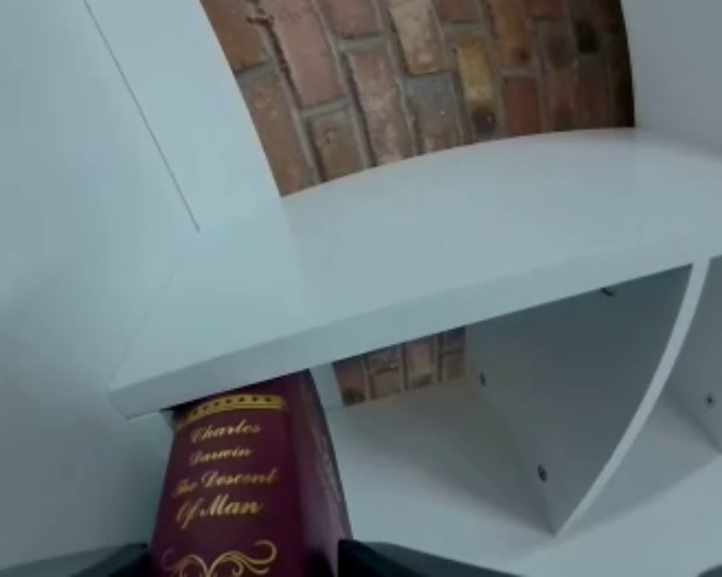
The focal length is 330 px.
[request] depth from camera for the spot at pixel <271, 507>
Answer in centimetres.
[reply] approximately 6.4 centimetres
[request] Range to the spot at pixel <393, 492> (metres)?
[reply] approximately 0.306 metres
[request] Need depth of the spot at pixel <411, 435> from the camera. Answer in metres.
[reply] approximately 0.368 metres
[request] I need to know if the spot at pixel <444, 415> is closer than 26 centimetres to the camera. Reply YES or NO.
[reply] NO
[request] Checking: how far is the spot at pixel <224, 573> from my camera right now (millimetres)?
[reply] approximately 48 millimetres
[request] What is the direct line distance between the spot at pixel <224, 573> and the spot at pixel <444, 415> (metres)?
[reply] approximately 0.373 metres
